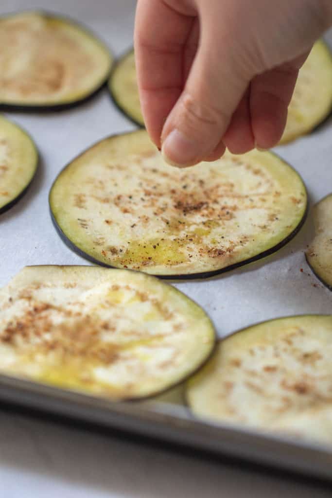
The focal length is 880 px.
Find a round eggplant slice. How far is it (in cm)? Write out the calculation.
Position in the image: (174, 207)
Edges: (51, 204), (304, 213)
Size in pixels = sqrt((304 - 51)^2 + (213 - 204)^2) = 253 px
Actual size ≈ 10.0 cm
Depth = focal length * actual size / size in pixels = 880 * 10.0 / 253 = 34.8 cm
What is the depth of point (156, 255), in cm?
32.8
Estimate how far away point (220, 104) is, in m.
0.27
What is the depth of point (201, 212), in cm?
34.8
